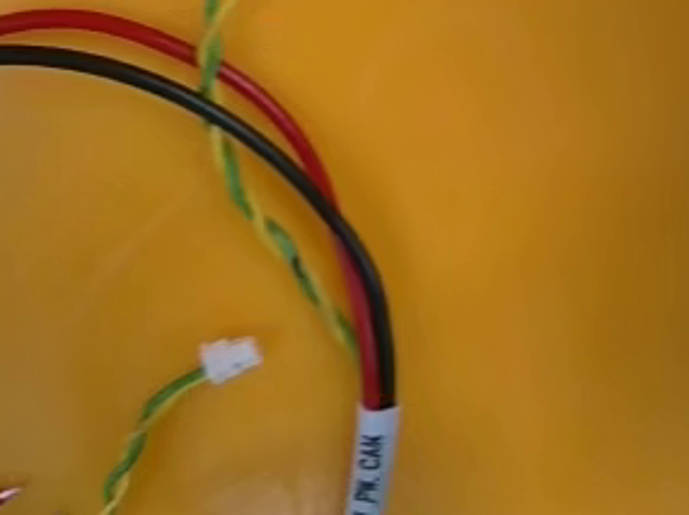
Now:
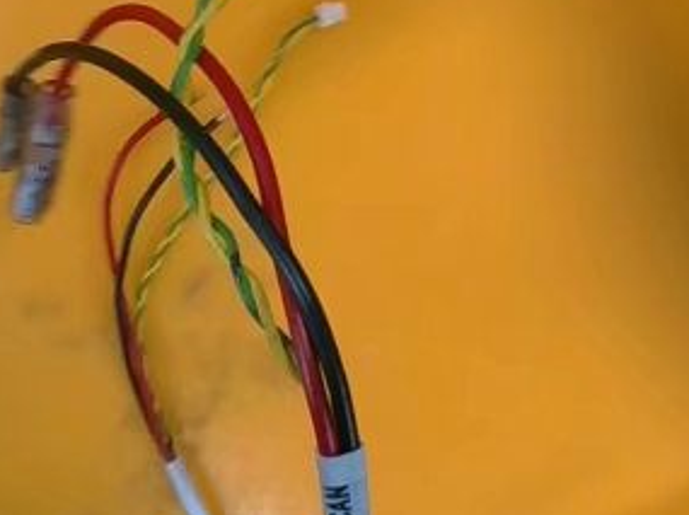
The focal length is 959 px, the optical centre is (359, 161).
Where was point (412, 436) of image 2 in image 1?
out of view
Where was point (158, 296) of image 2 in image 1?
out of view
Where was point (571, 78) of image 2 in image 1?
out of view
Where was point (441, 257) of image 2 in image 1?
out of view
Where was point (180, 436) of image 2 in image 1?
out of view
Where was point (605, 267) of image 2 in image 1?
out of view
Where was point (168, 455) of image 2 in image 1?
out of view
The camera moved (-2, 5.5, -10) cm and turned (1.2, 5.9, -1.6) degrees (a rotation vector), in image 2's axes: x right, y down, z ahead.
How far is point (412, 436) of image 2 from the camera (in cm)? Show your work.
Same point in image 1: out of view, so can't triangulate
Depth by eye ~ 24.0 cm
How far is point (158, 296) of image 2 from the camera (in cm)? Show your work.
Same point in image 1: out of view, so can't triangulate
Depth by eye ~ 22.3 cm
